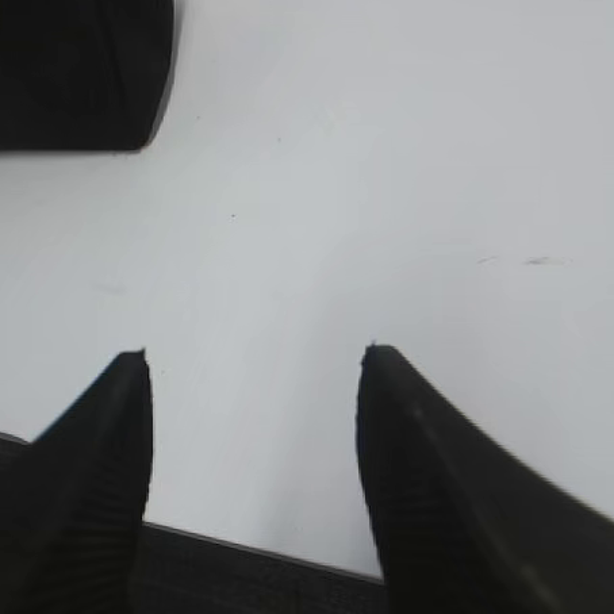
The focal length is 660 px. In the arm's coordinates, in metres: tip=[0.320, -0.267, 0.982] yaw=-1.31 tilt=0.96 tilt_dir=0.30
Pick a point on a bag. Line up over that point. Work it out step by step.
Bag: at (45, 60)
Going straight down, the gripper lands at: (274, 556)
Error right in the picture ≈ -0.120 m
Error up in the picture ≈ 0.250 m
Picture right, in the arm's axes = (cos(yaw), sin(yaw)) = (cos(-1.31), sin(-1.31)) = (0.258, -0.966)
Picture up, in the arm's axes = (-sin(yaw), cos(yaw)) = (0.966, 0.258)
Move = error right * picture right + error up * picture up = -0.120 * (0.258, -0.966) + 0.250 * (0.966, 0.258) = (0.211, 0.180) m
Target = tip + move = (0.320, -0.267) + (0.211, 0.180) = (0.531, -0.087) m
Distance to move = sqrt(0.211^2 + 0.180^2) = 0.277 m
Lined up before the move (within 0.02 m)? 0.277 >= 0.02, so no
